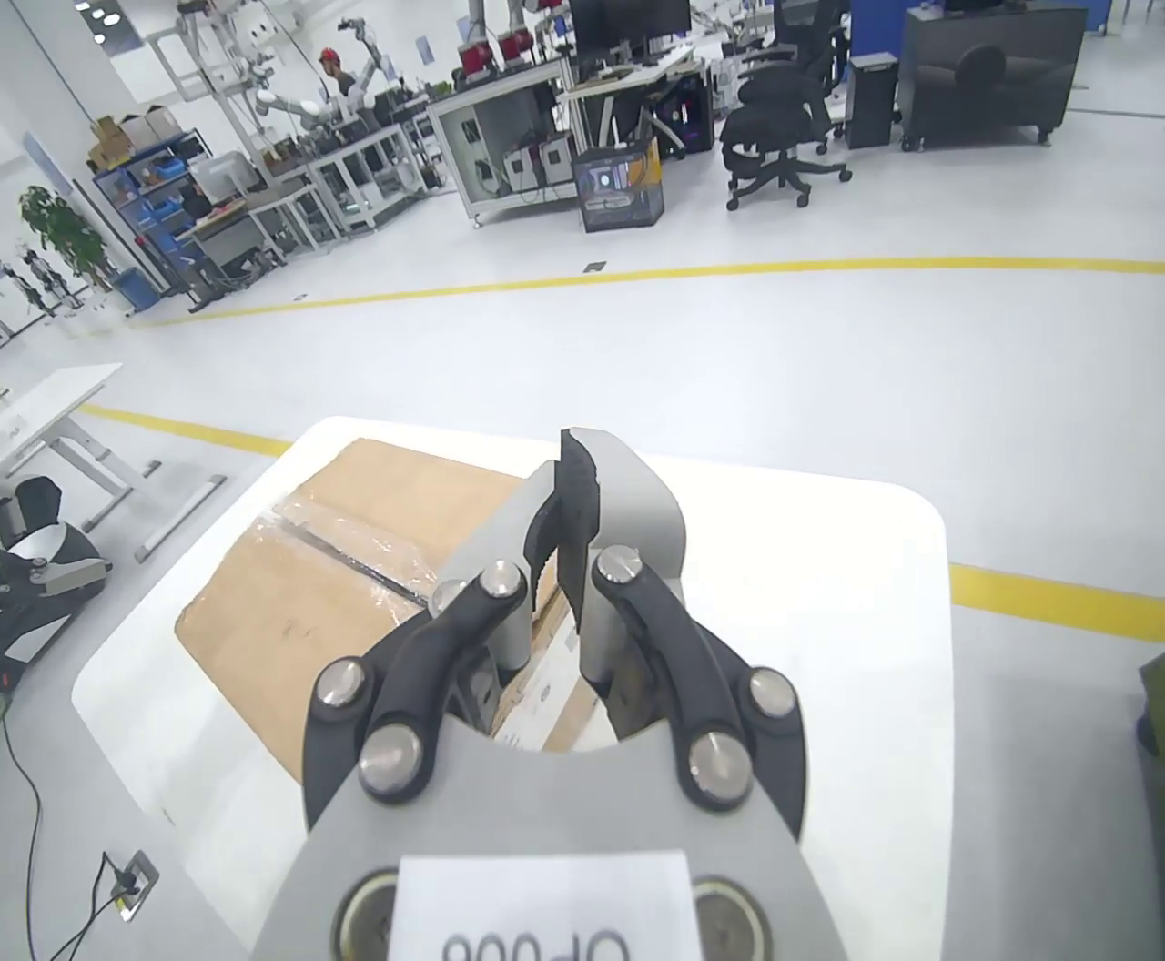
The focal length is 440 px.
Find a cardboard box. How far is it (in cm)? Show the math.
Position in the image: (280, 609)
Opposite edges: (233, 705), (422, 453)
Size in the image = √((422 - 233)² + (705 - 453)²) = 315 px
True size ≈ 24.3 cm
Depth = focal length × true size / size in the image = 440 × 24.3 / 315 = 33.9 cm
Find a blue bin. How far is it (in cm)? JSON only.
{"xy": [131, 281], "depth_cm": 471.9}
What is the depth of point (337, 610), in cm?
31.8
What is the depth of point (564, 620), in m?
0.29
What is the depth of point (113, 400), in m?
3.11
